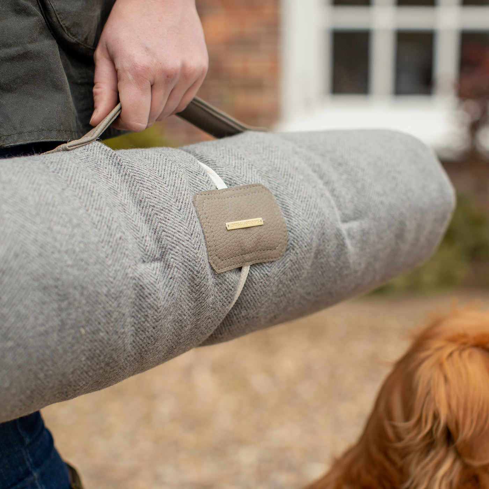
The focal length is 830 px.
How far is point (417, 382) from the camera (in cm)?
71.9
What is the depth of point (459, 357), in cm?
70.1
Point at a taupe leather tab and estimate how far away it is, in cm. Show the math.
Location: (241, 226)
Endpoints: (194, 199), (284, 252)
Span in pixels = sqrt((284 - 194)**2 + (252 - 199)**2) = 104 px
Actual span ~ 7.3 cm
Depth = focal length * actual span / span in pixels = 830 * 7.3 / 104 = 58.3 cm
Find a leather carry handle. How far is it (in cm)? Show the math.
Location: (190, 114)
Endpoints: (44, 153), (263, 128)
Span in pixels = sqrt((263 - 44)**2 + (153 - 128)**2) = 220 px
Actual span ~ 18.8 cm
Depth = focal length * actual span / span in pixels = 830 * 18.8 / 220 = 70.9 cm
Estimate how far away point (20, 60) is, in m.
0.582
